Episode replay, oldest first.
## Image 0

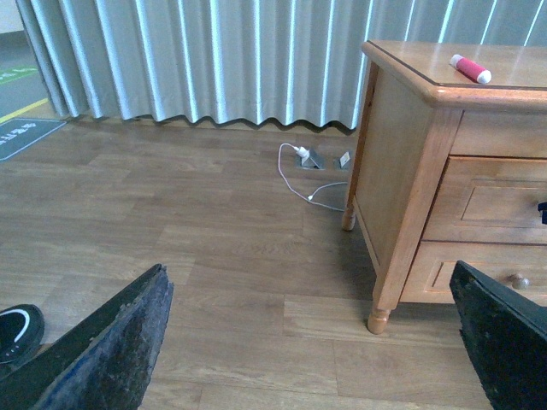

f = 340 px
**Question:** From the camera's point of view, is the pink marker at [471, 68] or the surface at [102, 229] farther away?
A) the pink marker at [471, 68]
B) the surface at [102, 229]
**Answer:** B) the surface at [102, 229]

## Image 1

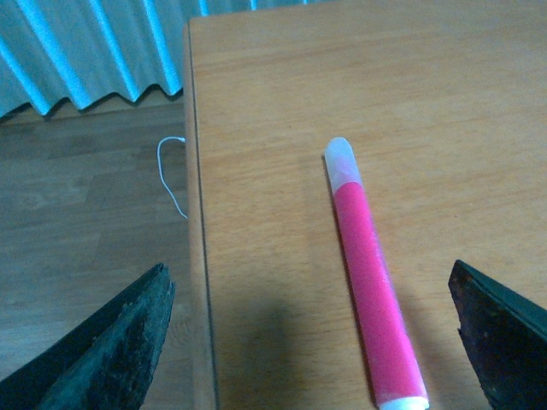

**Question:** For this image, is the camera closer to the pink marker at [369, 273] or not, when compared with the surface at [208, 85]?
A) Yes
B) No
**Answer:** A) Yes

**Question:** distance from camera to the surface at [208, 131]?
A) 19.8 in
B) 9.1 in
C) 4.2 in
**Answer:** B) 9.1 in

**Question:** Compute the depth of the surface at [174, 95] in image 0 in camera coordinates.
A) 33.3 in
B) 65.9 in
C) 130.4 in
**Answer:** B) 65.9 in

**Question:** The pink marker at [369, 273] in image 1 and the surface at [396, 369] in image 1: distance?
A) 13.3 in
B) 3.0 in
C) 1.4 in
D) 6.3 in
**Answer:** C) 1.4 in

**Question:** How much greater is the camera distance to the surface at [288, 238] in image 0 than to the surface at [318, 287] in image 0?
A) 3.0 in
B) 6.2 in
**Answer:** B) 6.2 in

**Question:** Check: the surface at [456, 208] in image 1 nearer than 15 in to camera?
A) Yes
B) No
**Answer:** A) Yes

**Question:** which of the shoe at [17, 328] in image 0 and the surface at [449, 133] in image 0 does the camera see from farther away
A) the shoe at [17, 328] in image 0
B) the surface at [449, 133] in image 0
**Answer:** A) the shoe at [17, 328] in image 0

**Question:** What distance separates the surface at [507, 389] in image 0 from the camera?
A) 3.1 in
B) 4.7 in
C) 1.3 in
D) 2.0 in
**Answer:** A) 3.1 in

